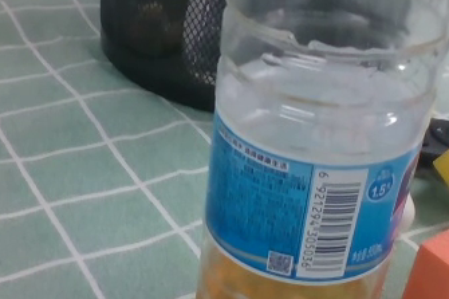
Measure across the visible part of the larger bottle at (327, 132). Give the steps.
True size ≈ 5.7 cm
Edges: (214, 122), (420, 141)
Size in the image = √((420 - 214)² + (141 - 122)²) = 207 px
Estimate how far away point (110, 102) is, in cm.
43.7
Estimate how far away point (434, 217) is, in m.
0.381
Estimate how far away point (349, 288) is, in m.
0.245
